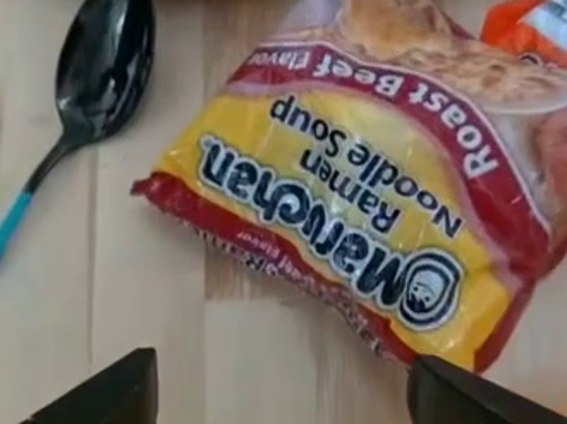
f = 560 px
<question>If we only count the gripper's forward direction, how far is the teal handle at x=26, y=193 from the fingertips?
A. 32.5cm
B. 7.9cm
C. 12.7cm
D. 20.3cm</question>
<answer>C. 12.7cm</answer>
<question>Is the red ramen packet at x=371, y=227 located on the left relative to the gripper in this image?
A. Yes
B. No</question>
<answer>B. No</answer>
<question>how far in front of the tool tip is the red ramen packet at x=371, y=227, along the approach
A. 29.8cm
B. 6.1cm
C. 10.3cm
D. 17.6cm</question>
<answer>B. 6.1cm</answer>
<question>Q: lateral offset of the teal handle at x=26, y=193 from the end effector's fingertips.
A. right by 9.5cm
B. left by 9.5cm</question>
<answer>B. left by 9.5cm</answer>
